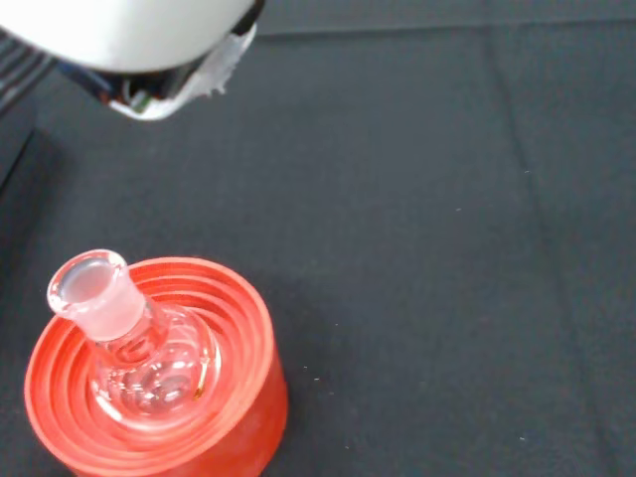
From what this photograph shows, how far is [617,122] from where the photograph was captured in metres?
0.377

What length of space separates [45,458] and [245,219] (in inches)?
6.05

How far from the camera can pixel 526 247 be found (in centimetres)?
31.7

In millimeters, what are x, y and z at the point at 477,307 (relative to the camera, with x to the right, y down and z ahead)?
(76, 33, 295)

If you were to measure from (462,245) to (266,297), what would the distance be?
106 mm

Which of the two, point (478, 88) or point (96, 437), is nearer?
point (96, 437)

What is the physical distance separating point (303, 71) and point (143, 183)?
14.5cm

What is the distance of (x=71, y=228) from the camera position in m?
0.348

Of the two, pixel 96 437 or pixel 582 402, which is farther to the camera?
pixel 582 402

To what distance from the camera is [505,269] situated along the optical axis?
0.308 m

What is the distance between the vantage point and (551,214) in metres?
0.331

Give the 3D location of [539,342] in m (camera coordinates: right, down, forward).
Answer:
(0.100, 0.047, 0.280)

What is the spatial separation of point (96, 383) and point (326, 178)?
0.185 metres

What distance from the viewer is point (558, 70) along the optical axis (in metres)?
0.416

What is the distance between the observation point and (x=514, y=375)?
0.886 ft

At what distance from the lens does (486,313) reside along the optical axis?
0.292m

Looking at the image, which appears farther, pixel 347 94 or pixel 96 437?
pixel 347 94

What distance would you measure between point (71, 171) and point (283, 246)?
0.152 meters

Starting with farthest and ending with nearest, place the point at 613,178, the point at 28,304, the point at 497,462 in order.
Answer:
the point at 613,178 > the point at 28,304 > the point at 497,462

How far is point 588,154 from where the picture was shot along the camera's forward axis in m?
0.360

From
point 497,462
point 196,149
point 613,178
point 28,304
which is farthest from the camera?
point 196,149

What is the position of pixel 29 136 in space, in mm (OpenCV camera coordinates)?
(-190, -67, 400)
